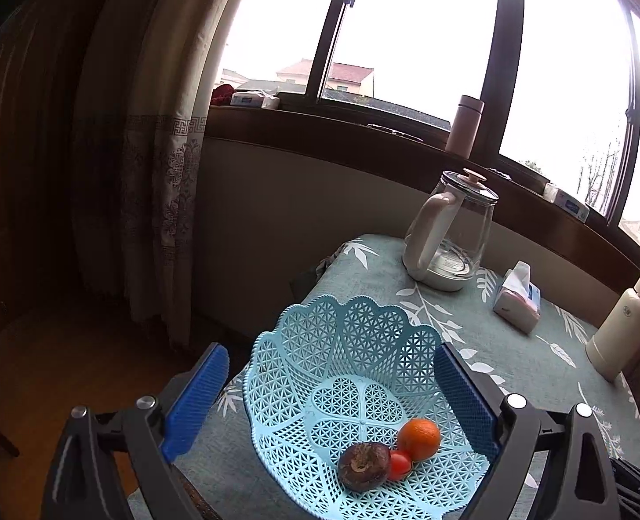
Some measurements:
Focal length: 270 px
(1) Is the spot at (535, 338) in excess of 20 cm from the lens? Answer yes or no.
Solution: Yes.
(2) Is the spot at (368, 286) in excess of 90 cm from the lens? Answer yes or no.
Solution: No.
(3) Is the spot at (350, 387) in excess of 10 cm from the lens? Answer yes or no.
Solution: Yes.
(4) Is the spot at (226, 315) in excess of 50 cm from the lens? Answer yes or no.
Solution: Yes.
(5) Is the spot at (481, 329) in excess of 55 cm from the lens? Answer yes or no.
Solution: No.
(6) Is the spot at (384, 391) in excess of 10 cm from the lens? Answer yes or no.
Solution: Yes.
